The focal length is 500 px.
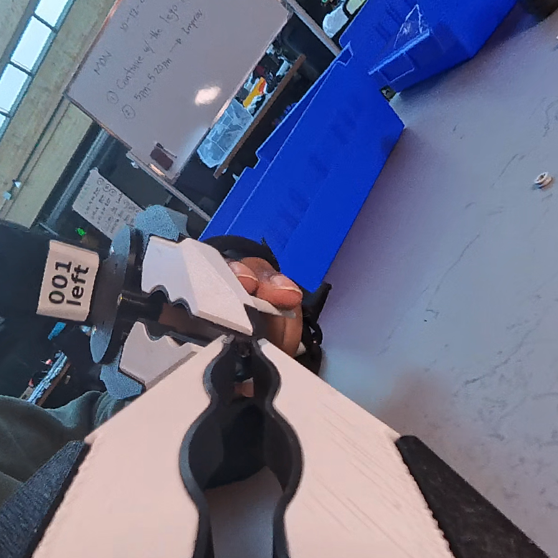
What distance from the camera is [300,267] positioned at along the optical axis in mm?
487

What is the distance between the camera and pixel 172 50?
2457mm

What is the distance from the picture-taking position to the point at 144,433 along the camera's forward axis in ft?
0.299

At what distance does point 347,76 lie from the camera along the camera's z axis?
573 mm

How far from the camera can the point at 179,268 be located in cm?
19.6

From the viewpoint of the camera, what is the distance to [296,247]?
1.606 ft

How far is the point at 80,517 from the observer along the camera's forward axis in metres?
0.071

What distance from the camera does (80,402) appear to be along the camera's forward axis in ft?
1.513

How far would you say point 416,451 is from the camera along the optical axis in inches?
3.54
